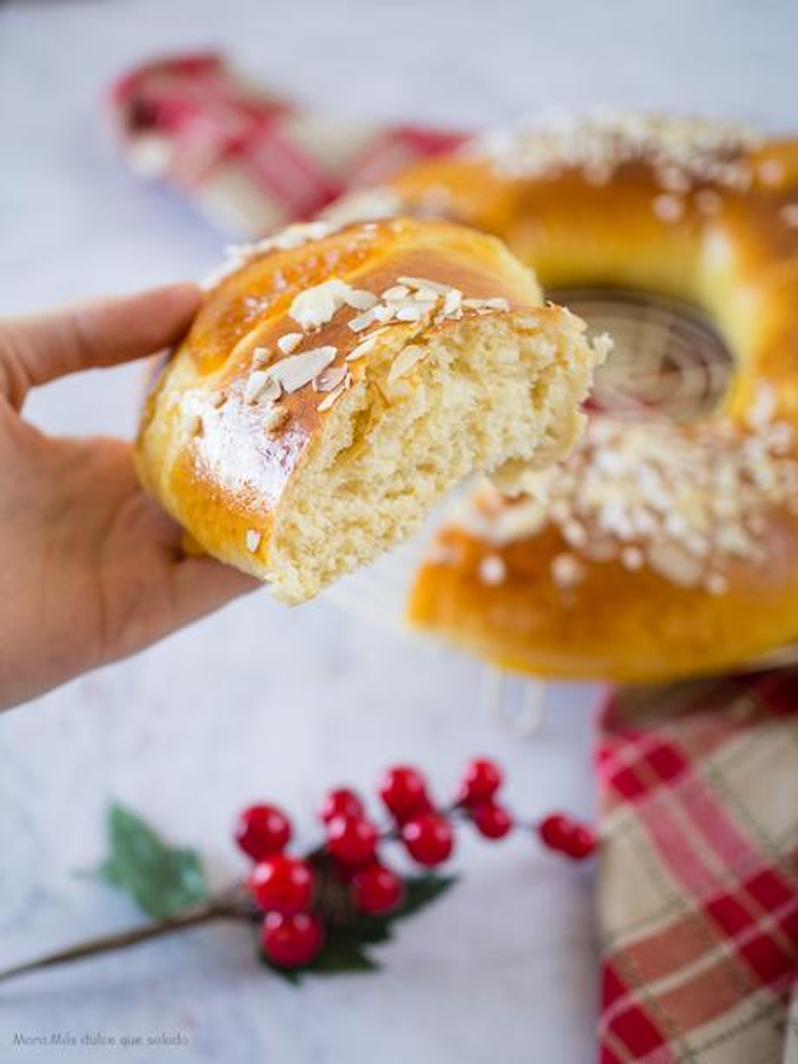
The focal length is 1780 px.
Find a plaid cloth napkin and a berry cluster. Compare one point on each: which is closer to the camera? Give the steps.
Plaid cloth napkin: at (250, 144), depth: about 75.5 cm
Berry cluster: at (358, 853), depth: about 49.5 cm
Compare the depths: 49.5 < 75.5
Closer: berry cluster
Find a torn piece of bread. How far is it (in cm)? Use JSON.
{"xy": [356, 394], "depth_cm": 41.5}
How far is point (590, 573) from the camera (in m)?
0.55
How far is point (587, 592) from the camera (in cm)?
54.5
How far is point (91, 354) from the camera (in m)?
0.52
